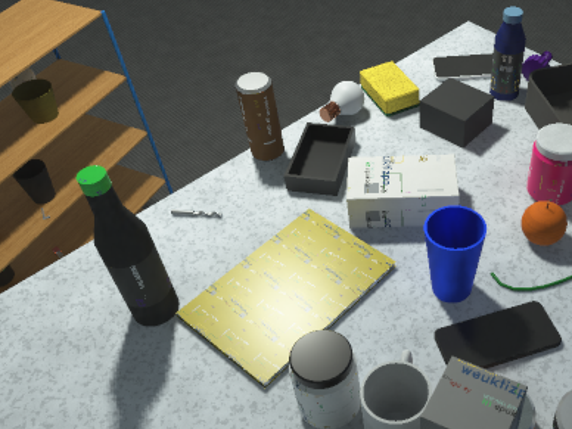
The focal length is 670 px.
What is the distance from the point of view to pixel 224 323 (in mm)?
857

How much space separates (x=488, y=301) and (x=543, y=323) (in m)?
0.08

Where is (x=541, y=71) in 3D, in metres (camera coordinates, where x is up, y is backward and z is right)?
(0.239, -1.069, 0.423)

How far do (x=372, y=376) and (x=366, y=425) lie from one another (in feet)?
0.16

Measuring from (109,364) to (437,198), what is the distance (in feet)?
1.54

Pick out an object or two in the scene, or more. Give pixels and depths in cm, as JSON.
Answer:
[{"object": "cup", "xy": [454, 263], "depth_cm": 76.7}, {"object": "bottle", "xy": [128, 252], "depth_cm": 79.0}]

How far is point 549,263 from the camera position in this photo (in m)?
0.86

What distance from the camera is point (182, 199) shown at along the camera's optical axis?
3.441ft

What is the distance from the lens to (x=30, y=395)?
0.84 metres

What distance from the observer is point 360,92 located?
3.647ft

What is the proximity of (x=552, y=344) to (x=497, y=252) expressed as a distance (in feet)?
0.54

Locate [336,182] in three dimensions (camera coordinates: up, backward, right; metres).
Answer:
(0.048, -0.995, 0.077)

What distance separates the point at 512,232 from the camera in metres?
0.91

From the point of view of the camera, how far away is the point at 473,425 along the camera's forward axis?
0.50 metres

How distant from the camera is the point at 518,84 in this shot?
3.608ft
